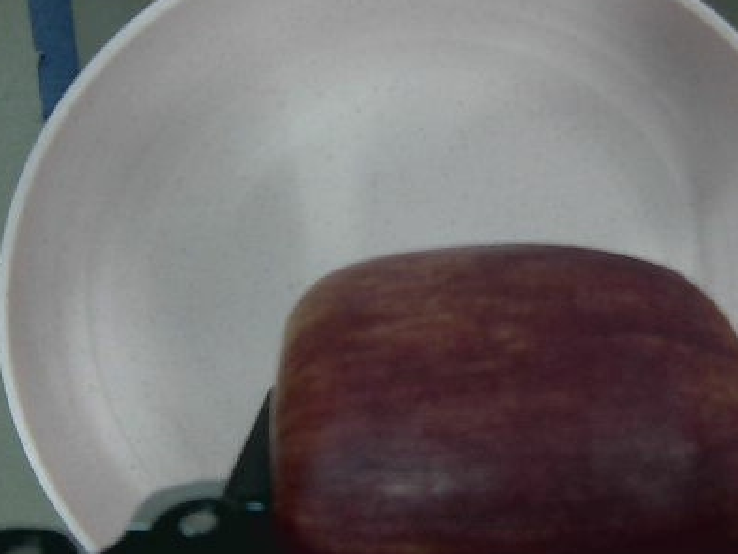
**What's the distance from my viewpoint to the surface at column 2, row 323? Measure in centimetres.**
20.5 cm

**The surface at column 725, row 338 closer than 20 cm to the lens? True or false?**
true

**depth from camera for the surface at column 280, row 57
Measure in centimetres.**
20.2 cm

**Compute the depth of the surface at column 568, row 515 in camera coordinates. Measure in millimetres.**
109 mm

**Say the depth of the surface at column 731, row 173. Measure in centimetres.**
19.9 cm

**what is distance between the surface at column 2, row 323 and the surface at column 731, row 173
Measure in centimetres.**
17.0 cm

